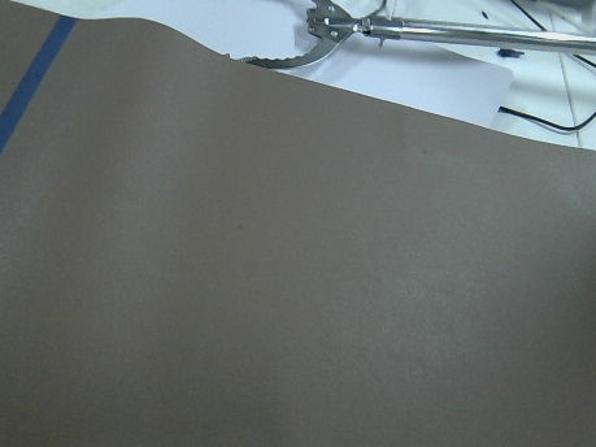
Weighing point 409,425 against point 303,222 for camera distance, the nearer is point 409,425.
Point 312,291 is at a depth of 27.7 cm.
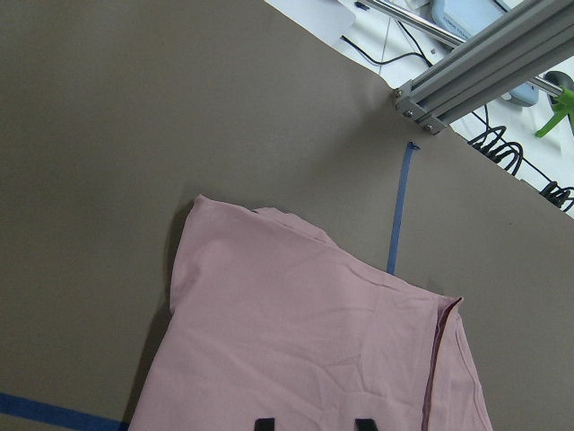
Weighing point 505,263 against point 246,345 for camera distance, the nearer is point 246,345.
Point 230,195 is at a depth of 35.1 cm.
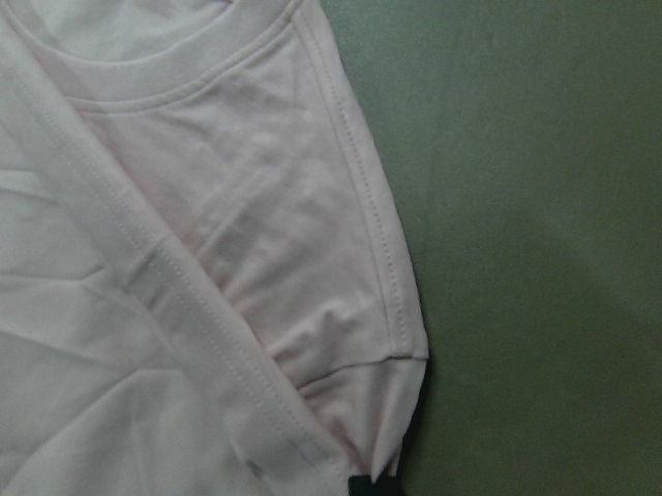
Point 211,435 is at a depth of 16.7 cm.
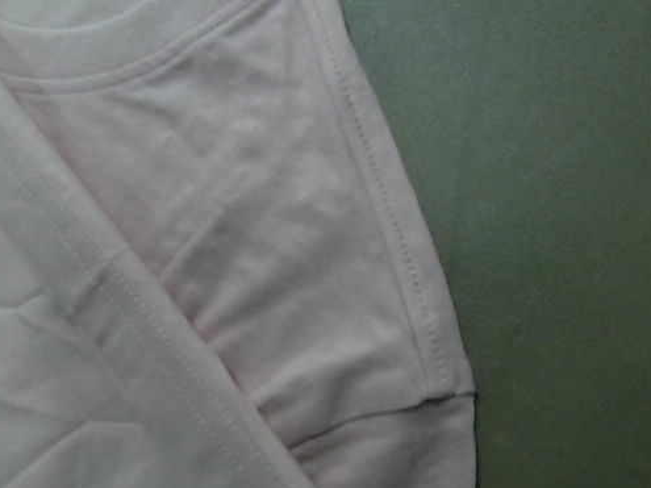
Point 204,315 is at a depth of 17.1 cm.
